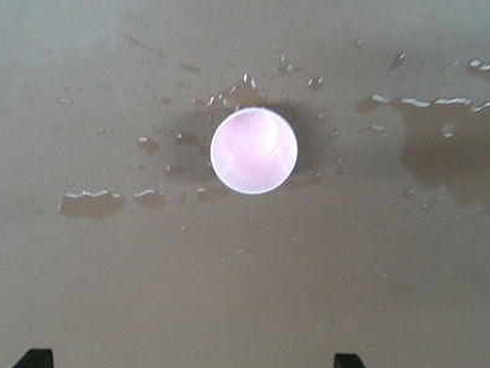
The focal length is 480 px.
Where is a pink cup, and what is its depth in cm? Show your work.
Location: (254, 149)
Edges: (223, 182), (285, 120)
Apparent span = √((285 - 223)² + (182 - 120)²) = 88 px
Physical span ≈ 7.7 cm
Distance from the camera = focal length × physical span / apparent span = 480 × 7.7 / 88 = 42.0 cm
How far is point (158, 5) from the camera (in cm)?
45.7
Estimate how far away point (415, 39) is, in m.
0.464
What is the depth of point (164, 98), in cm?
48.9
